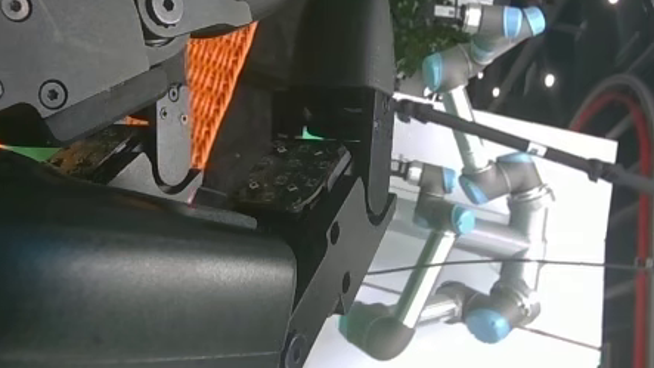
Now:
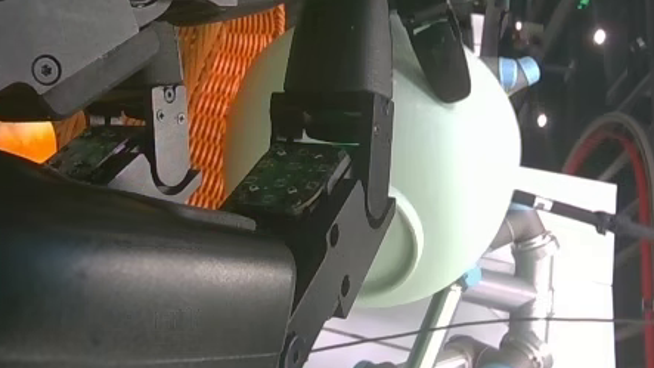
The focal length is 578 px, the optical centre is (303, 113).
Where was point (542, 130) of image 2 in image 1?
[549, 90]
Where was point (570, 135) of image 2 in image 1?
[577, 95]
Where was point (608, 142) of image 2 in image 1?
[615, 104]
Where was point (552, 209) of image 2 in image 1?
[546, 154]
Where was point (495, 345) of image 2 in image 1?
[485, 291]
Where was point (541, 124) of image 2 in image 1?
[548, 84]
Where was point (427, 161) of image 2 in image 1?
moved
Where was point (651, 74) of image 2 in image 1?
out of view
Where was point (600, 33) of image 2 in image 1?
out of view
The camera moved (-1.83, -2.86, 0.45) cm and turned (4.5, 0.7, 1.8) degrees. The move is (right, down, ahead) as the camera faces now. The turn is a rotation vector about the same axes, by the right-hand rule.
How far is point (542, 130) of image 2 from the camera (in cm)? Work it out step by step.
In image 1: (549, 90)
Lens distortion: small
With the camera's turn undone = (549, 90) rotated by (-4.5, -0.7, -1.8) degrees = (540, 128)
Shift in x = 540 − 542 = -2 px, too small to triangulate
Depth by eye ≈ 559.4 cm
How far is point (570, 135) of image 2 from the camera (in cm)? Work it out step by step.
In image 1: (577, 95)
Lens distortion: small
With the camera's turn undone = (577, 95) rotated by (-4.5, -0.7, -1.8) degrees = (568, 132)
Shift in y = 132 − 135 = -3 px, too small to triangulate
Depth by eye ≈ 554.4 cm
